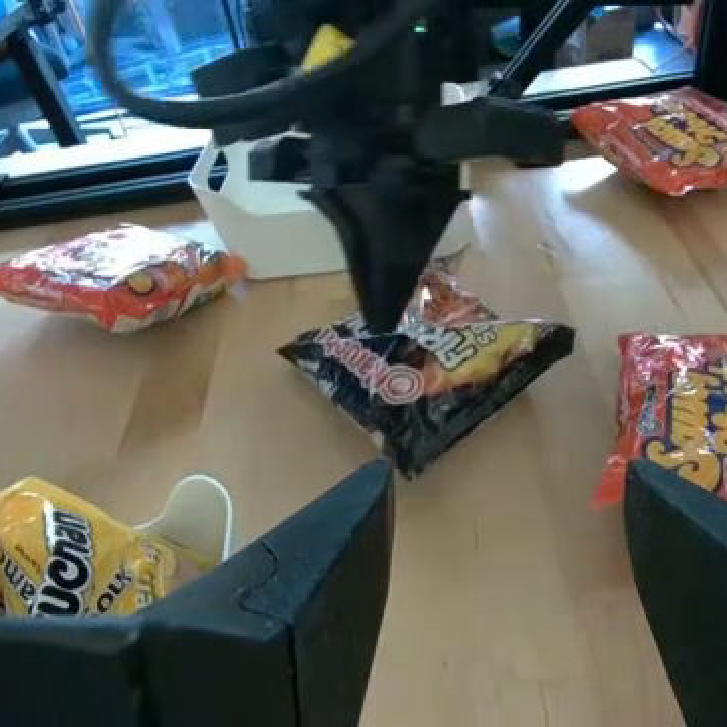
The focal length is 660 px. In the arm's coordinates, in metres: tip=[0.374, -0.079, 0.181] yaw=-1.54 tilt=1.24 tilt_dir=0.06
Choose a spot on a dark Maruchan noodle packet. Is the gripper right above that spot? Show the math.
Dark Maruchan noodle packet: pixel (421, 382)
Where the gripper would land: below the image
Error right in the image ≈ -0.035 m
Error up in the image ≈ 0.178 m
Image right, in the arm's axes = (cos(yaw), sin(yaw)) = (cos(-1.54), sin(-1.54)) = (0.031, -1.000)
Image up, in the arm's axes = (-sin(yaw), cos(yaw)) = (1.000, 0.031)
Move = error right * image right + error up * image up = -0.035 * (0.031, -1.000) + 0.178 * (1.000, 0.031) = (0.177, 0.041) m
Goal = tip + move = (0.374, -0.079) + (0.177, 0.041) = (0.551, -0.038) m
Length of the move = sqrt(0.177^2 + 0.041^2) = 0.182 m
Lined up (within 0.02 m)? 0.182 >= 0.02, so no
